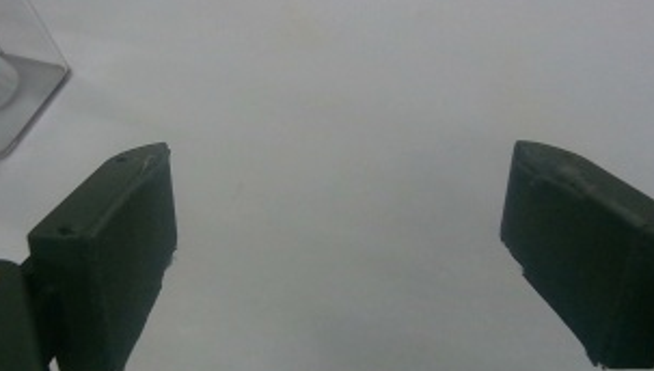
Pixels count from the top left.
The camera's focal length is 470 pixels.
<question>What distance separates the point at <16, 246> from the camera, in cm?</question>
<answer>17.1 cm</answer>
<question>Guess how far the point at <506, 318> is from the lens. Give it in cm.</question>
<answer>16.0 cm</answer>
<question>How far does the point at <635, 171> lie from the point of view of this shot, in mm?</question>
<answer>191 mm</answer>
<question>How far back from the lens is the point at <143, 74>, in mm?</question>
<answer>219 mm</answer>
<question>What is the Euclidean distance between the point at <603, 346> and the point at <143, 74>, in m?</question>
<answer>0.209 m</answer>
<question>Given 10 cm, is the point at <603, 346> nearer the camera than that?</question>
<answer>yes</answer>
